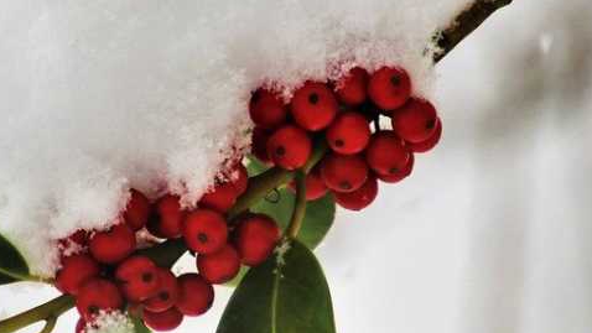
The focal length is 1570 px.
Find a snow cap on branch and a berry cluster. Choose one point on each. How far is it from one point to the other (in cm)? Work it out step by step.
Snow cap on branch: at (58, 0), depth: about 27.9 cm
Berry cluster: at (249, 237), depth: about 28.3 cm
Gap across the image: about 5.4 cm
Depth gap = 28.3 - 27.9 = 0.4 cm
Total distance = sqrt(gap across the image^2 + depth gap^2) = sqrt(5.4^2 + 0.4^2) = 5.4 cm
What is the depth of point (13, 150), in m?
0.278
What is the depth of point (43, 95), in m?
0.276
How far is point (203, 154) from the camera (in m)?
0.271
